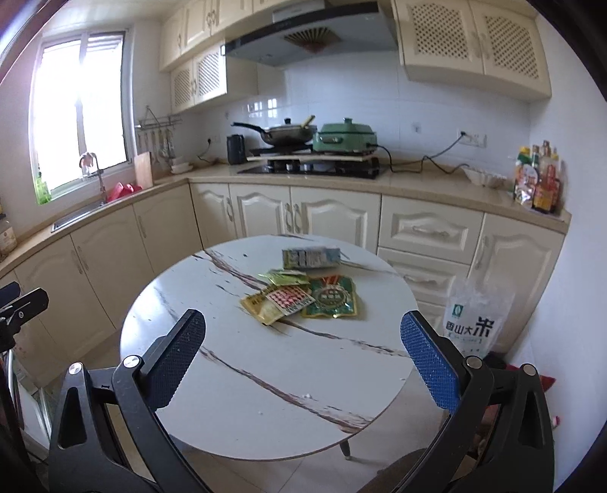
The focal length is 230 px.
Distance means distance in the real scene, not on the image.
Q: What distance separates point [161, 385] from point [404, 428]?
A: About 98.1 cm
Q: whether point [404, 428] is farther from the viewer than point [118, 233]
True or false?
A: False
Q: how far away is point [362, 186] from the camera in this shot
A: About 87.2 cm
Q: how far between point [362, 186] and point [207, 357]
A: About 78.8 cm
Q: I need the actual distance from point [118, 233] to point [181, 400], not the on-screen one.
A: About 124.4 cm
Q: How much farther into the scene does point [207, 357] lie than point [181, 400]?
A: About 7.3 cm
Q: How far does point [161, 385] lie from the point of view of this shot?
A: About 6.2 cm
